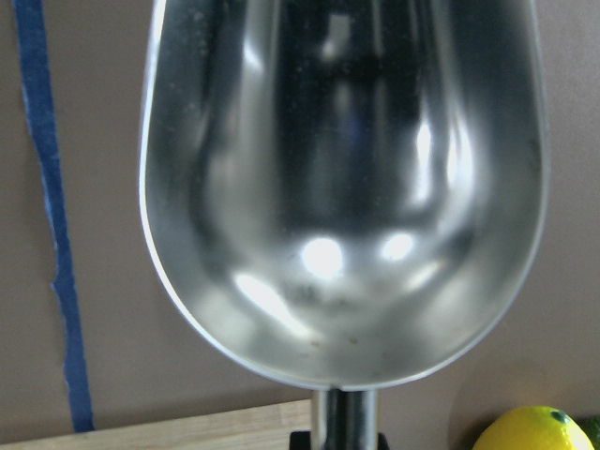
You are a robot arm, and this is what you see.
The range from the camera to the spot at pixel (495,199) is 6.2 in.
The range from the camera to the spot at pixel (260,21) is 5.7 in.
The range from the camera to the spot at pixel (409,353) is 5.1 in.
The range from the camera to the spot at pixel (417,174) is 6.1 in.
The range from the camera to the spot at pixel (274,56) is 5.9 in.
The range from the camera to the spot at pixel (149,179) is 5.5 in.
